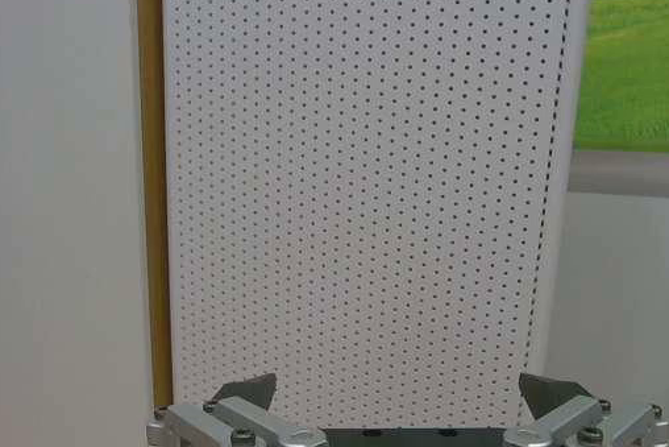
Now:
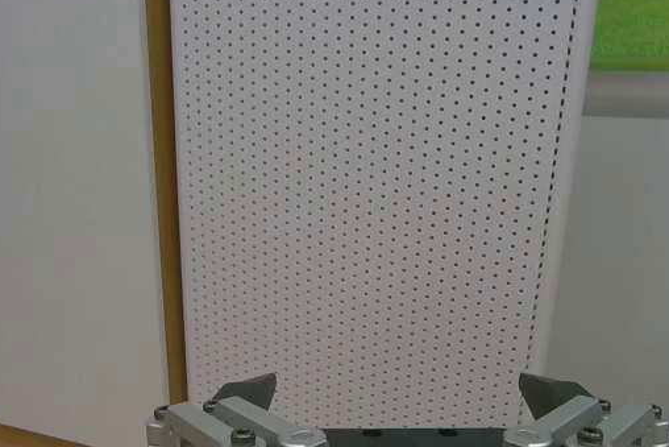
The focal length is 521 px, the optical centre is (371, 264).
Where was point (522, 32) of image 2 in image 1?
[502, 146]
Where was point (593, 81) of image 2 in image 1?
[576, 159]
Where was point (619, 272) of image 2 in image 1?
[607, 343]
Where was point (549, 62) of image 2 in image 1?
[529, 175]
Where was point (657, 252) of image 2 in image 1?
[643, 324]
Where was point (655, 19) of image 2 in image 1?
[634, 102]
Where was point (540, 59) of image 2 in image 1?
[521, 172]
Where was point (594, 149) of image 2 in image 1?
[579, 224]
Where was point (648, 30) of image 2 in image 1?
[628, 113]
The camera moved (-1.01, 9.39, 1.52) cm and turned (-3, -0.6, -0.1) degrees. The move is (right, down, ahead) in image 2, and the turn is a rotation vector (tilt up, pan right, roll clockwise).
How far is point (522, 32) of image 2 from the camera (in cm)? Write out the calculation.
Match in image 1: (502, 146)
Lens distortion: small
Corrected for the turn = (502, 146) rotated by (3, 0.6, 0.1) degrees = (510, 117)
Parallax in y = 117 - 32 = 85 px
Pixels from centre = 117 - 264 = -147 px
Depth = (focal length × move down - pixels from centre × move ahead) / parallax = (521 × 9.39 - (-147) × 1.52) / 85 = (4892.19 - (-223.44)) / 85 = 5115.63 / 85 = 60.2 cm
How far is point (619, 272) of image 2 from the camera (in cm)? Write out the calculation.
Match in image 1: (607, 343)
Lens distortion: small
Corrected for the turn = (607, 343) rotated by (3, 0.6, 0.1) degrees = (612, 316)
Parallax in y = 316 - 272 = 44 px
Pixels from centre = 316 - 264 = 52 px
Depth = (focal length × move down - pixels from centre × move ahead) / parallax = (521 × 9.39 - 52 × 1.52) / 44 = (4892.19 - 79.04) / 44 = 4813.15 / 44 = 109.4 cm
